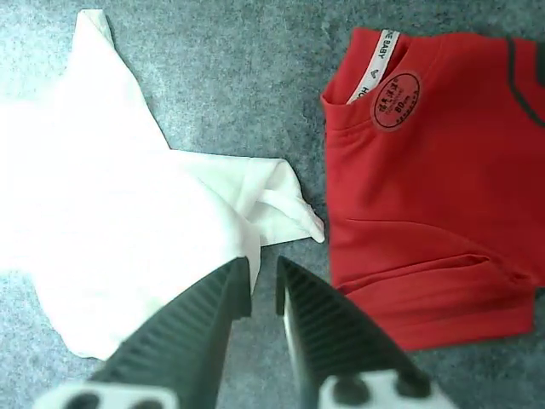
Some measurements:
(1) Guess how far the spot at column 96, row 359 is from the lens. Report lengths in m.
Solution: 0.289
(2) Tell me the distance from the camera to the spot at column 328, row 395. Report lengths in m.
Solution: 0.073
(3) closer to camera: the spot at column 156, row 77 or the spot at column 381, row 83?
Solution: spot at column 381, row 83
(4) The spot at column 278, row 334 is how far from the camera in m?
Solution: 0.271
